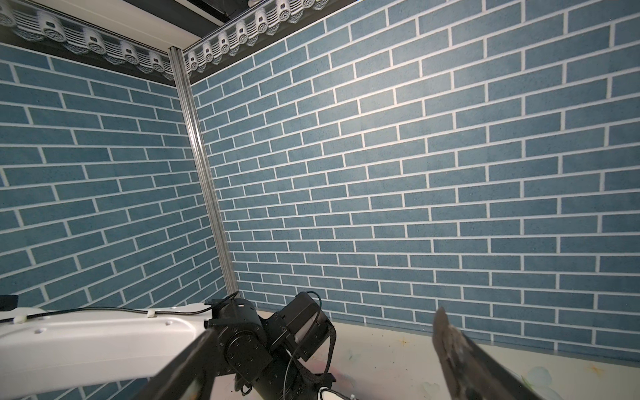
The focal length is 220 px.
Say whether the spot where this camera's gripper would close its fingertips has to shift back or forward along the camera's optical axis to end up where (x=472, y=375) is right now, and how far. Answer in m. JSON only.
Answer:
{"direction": "back", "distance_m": 0.023}

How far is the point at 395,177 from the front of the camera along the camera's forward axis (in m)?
0.60

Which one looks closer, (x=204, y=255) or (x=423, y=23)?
(x=423, y=23)

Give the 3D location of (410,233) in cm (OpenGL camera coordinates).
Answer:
(23.8, -6.7, -61.6)

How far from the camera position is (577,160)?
1.489 ft

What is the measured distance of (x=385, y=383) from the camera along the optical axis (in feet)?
1.69

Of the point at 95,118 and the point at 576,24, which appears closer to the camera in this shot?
the point at 576,24

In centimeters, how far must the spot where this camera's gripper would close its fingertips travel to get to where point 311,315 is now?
23.4

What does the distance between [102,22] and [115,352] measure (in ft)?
2.62

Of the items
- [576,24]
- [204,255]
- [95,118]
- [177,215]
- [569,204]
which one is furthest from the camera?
[204,255]

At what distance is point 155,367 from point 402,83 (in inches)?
25.68

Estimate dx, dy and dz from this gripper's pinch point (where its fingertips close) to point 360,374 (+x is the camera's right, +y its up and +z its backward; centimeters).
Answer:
(9.0, -32.7, -44.8)

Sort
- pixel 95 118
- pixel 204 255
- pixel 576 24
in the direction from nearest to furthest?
pixel 576 24 → pixel 95 118 → pixel 204 255

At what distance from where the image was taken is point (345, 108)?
0.61m

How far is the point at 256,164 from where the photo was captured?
776mm

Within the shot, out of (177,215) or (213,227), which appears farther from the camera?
(213,227)

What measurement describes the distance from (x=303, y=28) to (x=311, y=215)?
496 millimetres

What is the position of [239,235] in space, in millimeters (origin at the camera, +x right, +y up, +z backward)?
(-328, -102, -878)

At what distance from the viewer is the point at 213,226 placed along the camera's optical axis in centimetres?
88.5

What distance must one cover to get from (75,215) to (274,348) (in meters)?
0.63

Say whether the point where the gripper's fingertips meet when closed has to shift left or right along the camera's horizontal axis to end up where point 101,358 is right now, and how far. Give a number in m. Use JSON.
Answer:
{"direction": "left", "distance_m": 0.216}

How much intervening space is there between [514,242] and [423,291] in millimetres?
245

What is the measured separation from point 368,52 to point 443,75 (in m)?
0.19

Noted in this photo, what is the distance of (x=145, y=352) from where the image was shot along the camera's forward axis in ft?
0.75

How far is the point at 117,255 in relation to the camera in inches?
24.36

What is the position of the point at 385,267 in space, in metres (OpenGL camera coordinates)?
(0.185, -0.166, -0.664)

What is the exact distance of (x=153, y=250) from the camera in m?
0.70
